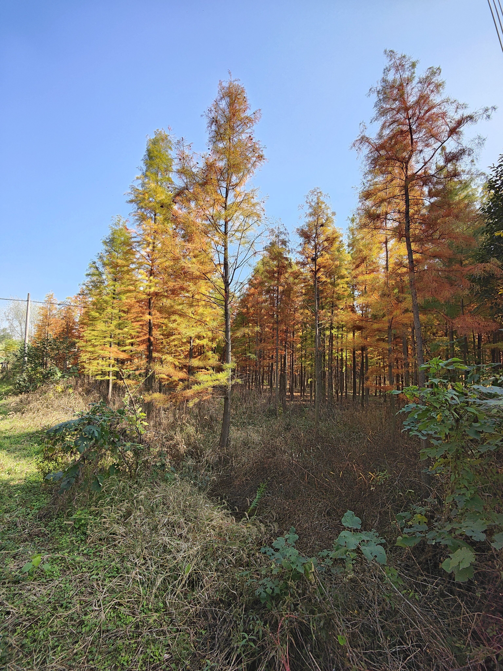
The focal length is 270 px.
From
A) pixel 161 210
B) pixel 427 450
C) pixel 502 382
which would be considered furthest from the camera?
pixel 161 210

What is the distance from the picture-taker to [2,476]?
4562mm

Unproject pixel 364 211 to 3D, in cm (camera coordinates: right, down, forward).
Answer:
(254, -280, 617)

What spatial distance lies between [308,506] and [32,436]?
7.03 m

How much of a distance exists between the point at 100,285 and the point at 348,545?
50.4 feet

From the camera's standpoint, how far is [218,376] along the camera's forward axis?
6.17 m

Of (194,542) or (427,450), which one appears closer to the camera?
(427,450)

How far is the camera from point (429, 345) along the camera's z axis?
358 cm

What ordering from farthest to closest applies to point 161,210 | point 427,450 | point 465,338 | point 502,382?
1. point 161,210
2. point 465,338
3. point 502,382
4. point 427,450

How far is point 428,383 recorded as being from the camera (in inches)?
81.0

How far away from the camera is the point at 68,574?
8.77 ft

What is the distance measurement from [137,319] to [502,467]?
35.6 feet

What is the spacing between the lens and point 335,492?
14.5 feet

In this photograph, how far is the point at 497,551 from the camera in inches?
85.0

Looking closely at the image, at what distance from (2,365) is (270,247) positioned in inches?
1153

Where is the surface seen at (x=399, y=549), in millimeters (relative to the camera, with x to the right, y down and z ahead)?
(1734, 2505, 3215)

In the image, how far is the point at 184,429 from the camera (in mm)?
8102

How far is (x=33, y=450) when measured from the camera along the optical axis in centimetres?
598

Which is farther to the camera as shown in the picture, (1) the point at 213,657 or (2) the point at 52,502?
(2) the point at 52,502

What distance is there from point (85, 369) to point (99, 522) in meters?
12.7

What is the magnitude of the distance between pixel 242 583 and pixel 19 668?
175cm

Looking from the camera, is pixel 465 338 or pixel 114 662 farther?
pixel 465 338

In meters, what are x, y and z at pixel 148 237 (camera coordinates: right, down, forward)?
(-3.82, -3.65, 10.20)
